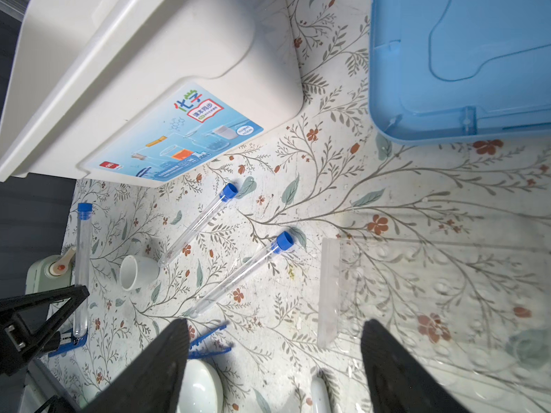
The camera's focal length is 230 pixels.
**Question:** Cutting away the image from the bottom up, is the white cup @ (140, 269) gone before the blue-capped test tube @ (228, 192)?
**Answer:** yes

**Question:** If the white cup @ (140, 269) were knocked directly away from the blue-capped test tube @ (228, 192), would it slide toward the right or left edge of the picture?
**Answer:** left

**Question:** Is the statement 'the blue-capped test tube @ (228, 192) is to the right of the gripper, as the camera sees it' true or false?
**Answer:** false

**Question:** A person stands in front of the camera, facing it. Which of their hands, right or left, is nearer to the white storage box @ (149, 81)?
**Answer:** right

